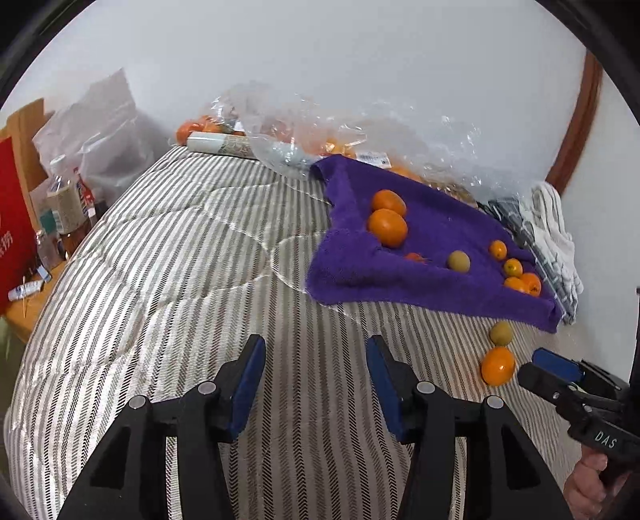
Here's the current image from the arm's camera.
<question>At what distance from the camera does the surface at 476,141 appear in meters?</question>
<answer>0.360 metres.</answer>
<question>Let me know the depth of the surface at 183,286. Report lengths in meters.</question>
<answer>0.148 metres.</answer>
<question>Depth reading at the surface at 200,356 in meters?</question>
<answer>0.120 metres.</answer>
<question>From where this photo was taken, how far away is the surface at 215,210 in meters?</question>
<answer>0.214 metres.</answer>
